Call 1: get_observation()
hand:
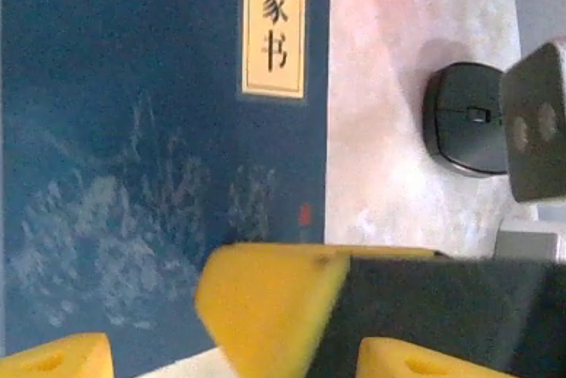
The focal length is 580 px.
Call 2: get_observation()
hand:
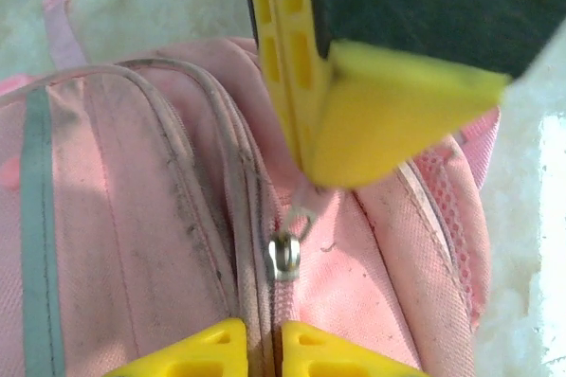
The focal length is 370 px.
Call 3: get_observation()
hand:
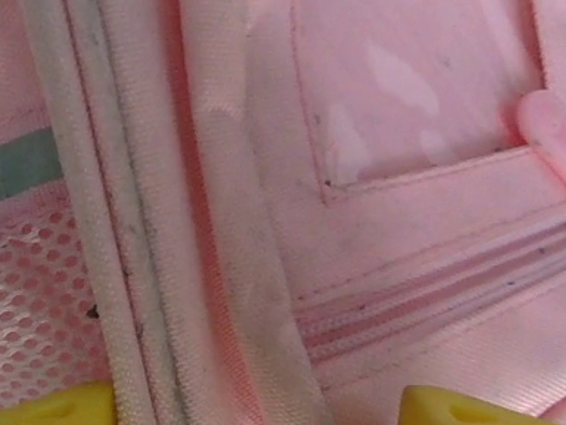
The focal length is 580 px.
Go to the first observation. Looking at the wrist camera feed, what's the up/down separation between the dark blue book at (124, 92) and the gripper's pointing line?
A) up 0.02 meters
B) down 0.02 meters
A
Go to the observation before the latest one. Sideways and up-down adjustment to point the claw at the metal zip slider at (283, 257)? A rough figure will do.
right 0.00 meters; up 0.02 meters
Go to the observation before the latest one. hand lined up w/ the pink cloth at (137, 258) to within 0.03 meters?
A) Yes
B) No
B
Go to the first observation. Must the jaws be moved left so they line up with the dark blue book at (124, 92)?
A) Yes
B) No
A
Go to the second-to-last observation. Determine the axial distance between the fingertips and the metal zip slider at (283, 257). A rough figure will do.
0.01 meters
